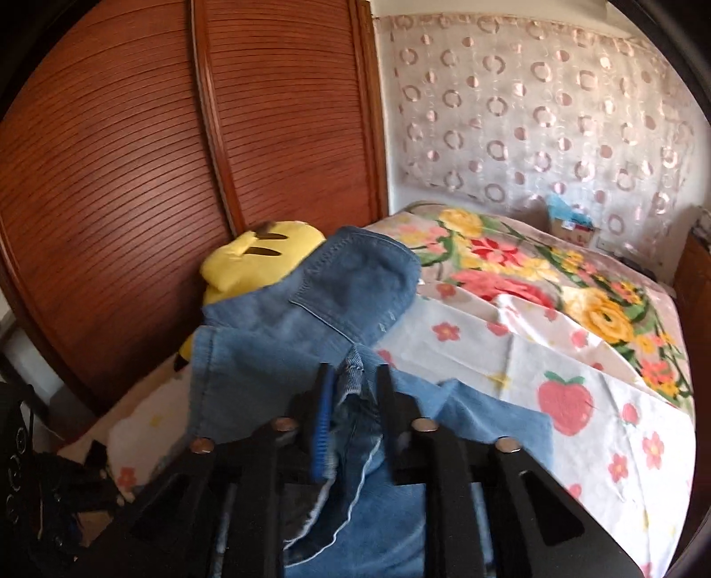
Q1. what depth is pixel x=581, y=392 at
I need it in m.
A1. 0.245m

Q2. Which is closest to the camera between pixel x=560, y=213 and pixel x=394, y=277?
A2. pixel x=394, y=277

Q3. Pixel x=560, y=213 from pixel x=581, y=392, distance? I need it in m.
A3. 1.637m

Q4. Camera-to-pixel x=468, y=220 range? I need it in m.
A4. 1.187m

